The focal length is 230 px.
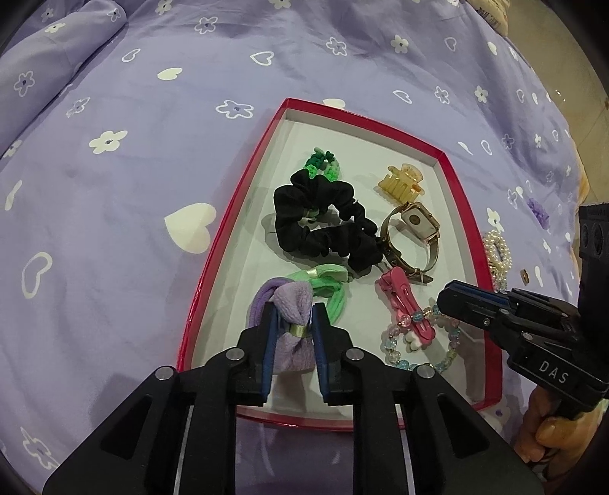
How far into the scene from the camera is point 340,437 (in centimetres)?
10.0

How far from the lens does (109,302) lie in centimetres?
10.7

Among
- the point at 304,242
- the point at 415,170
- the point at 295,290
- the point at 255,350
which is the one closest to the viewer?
the point at 255,350

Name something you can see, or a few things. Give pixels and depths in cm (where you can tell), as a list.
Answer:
- lilac bow hair tie (291, 324)
- green hair tie (331, 293)
- red tray (232, 213): 14.2 cm

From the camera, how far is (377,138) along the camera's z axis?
24.9 cm

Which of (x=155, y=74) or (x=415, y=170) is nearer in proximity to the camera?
(x=415, y=170)

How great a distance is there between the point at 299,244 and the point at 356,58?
39.1 centimetres

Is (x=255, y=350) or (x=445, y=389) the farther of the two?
(x=255, y=350)

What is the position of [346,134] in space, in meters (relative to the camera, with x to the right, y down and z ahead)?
(0.063, -0.138, 0.250)

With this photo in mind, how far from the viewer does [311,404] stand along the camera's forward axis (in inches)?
4.42

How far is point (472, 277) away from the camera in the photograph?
0.169m

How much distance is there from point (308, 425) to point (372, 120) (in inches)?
11.40

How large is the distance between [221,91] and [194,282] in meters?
0.237

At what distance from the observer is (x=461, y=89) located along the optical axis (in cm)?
33.2

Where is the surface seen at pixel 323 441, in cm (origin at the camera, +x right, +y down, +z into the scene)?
(1.7, 10.6, 9.8)

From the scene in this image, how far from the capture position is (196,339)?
107 millimetres

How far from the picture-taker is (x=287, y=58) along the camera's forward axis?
0.900ft

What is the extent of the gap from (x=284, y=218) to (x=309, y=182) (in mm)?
32
